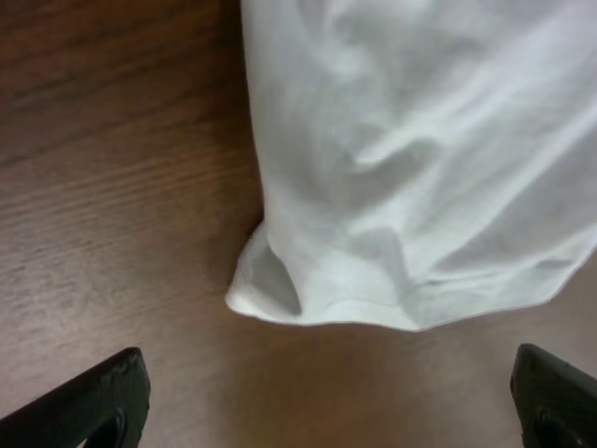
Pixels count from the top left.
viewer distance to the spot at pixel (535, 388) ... 8.1 centimeters
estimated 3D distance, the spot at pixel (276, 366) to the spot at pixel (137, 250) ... 8.1 centimeters
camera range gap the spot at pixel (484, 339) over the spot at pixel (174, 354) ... 3.0 centimeters
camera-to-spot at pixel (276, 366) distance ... 17.9 centimeters
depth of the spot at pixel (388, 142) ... 12.7 centimeters
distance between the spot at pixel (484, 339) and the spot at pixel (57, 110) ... 19.7 centimeters
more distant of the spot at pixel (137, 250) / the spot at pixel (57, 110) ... the spot at pixel (137, 250)
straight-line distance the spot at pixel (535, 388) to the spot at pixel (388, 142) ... 7.9 centimeters
